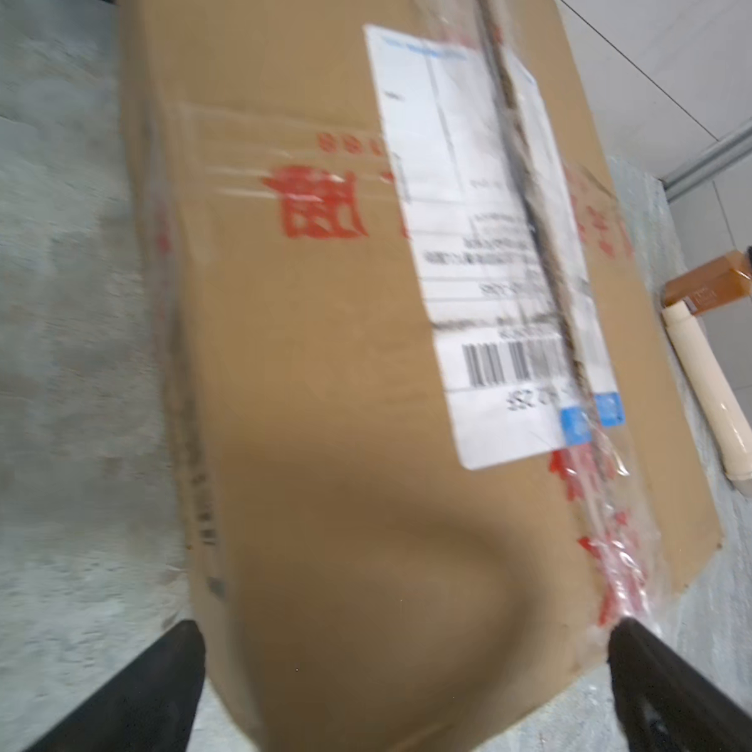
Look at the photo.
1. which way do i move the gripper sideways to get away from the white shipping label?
left
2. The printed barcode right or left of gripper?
right
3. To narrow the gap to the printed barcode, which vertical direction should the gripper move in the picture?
up
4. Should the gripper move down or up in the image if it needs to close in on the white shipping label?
up
